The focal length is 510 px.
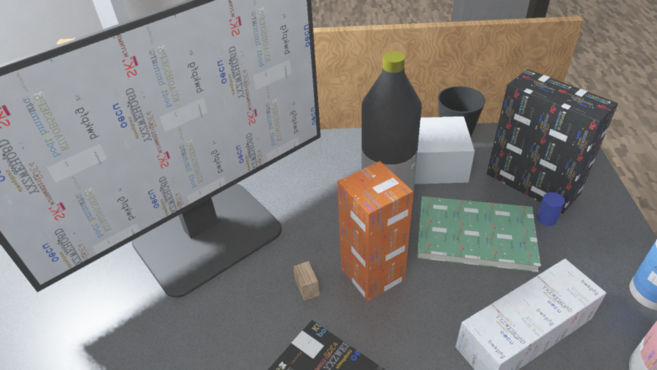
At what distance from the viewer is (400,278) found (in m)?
0.79

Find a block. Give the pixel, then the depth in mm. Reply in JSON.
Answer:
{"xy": [306, 280], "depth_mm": 758}

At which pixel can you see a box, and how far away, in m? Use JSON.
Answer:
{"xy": [548, 136], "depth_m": 0.820}

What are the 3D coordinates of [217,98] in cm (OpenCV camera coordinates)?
(-16.1, -12.6, 73.4)

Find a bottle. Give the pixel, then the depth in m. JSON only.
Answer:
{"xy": [391, 121], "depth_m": 0.708}

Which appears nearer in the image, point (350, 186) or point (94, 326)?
point (350, 186)

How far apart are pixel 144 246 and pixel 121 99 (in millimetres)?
308

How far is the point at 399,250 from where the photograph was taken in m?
0.73

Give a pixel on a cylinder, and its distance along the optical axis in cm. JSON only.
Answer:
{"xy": [550, 208], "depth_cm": 83.6}

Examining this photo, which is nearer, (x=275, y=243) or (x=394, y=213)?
(x=394, y=213)

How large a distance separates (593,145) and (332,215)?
0.44 m

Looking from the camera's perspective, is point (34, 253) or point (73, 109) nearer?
point (73, 109)

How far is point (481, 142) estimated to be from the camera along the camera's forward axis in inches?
40.54

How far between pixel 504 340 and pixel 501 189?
14.02 inches

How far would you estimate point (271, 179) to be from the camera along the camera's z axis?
0.98 meters

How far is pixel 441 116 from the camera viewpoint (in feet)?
3.31

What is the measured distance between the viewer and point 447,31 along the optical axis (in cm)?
109.4

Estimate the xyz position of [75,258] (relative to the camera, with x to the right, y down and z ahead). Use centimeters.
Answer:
(-36.0, 10.5, 71.9)

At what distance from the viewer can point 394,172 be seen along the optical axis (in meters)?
0.77

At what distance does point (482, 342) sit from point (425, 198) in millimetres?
313

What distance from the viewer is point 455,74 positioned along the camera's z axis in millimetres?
1168
